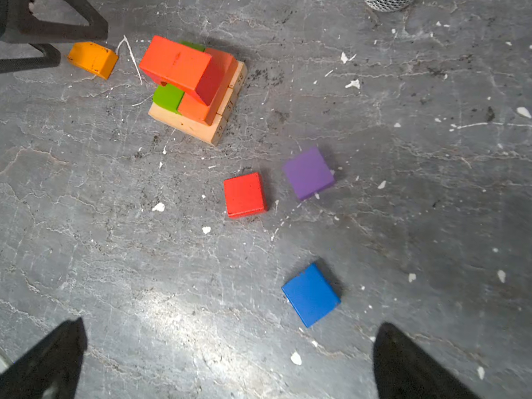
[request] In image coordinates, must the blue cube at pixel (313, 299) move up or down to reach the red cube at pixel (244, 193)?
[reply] up
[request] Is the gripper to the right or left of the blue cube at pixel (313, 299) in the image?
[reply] left
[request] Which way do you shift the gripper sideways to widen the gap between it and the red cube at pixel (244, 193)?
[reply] left
